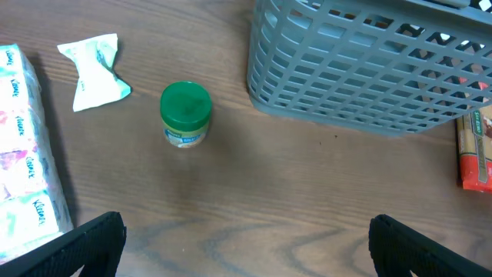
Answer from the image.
If you read the photo like a line of Hebrew text, does the Kleenex tissue pack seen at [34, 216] come before or after the middle?
after
If only the gripper can be moved, which way, left or right, should it go in the camera image to line up with the green-lidded jar?
left
Knock the green-lidded jar into the Kleenex tissue pack: which way does the Kleenex tissue pack go on camera, left or right?
left
